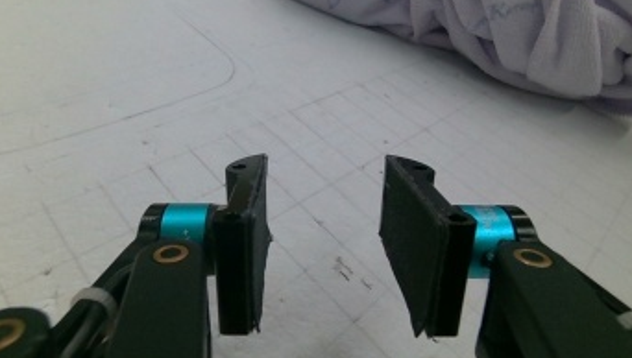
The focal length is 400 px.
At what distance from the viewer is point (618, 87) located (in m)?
0.277

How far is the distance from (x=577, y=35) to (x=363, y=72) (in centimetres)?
12.8

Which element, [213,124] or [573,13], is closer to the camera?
[213,124]

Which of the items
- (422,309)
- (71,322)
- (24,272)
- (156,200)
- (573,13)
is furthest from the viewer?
(573,13)

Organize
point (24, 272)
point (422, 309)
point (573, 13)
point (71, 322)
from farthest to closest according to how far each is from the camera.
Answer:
1. point (573, 13)
2. point (24, 272)
3. point (422, 309)
4. point (71, 322)

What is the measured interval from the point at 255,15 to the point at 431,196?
235 millimetres

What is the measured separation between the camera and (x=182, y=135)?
17.3 centimetres

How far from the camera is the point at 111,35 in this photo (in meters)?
0.215

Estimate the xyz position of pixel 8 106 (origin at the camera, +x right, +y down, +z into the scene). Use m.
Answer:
(-0.130, -0.031, 0.159)

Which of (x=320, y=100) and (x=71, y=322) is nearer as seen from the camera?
(x=71, y=322)

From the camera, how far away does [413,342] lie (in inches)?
5.25

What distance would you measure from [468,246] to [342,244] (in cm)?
8.2

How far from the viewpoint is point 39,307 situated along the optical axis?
10.9 cm

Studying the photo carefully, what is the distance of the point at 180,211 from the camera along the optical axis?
0.265 ft

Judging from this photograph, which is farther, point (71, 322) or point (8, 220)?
point (8, 220)

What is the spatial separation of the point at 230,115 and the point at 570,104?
0.249 metres

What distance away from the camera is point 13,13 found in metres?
0.208

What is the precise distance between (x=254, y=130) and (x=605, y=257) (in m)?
0.168

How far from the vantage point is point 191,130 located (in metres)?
0.177

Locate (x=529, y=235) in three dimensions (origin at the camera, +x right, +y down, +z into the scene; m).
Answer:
(0.042, 0.011, 0.083)

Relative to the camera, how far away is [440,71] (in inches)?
11.20

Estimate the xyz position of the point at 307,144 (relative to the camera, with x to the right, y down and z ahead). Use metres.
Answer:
(-0.004, -0.016, 0.190)

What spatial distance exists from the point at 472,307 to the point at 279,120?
116 mm
